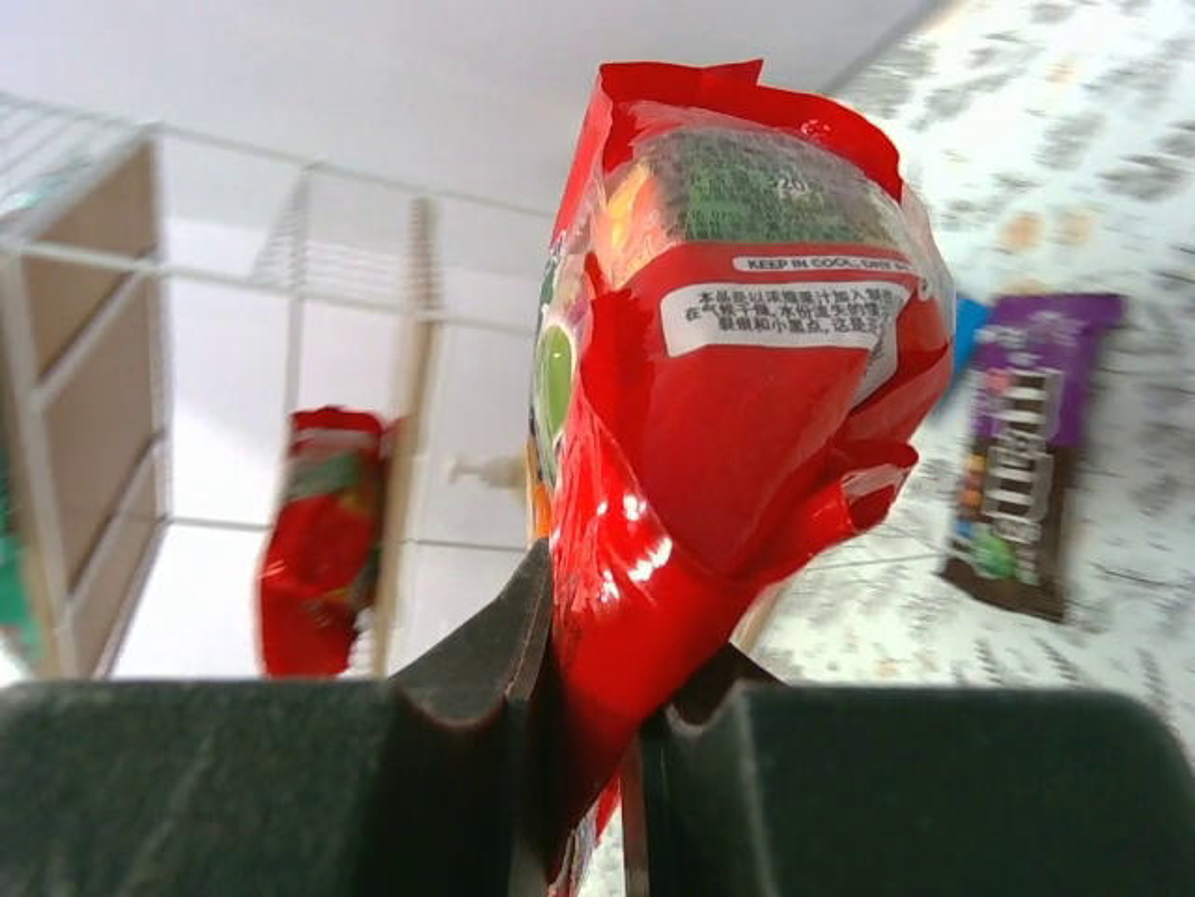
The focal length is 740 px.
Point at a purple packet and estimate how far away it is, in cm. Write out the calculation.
Pixel: (1039, 350)
Edge pixels: (998, 605), (1056, 294)
Apparent size = sqrt((1056 - 998)^2 + (605 - 294)^2) = 316 px
Actual size: about 13.5 cm
Distance = focal length * actual size / apparent size = 740 * 13.5 / 316 = 31.6 cm
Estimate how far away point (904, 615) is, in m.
0.376
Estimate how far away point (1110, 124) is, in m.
0.296
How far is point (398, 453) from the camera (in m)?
0.362
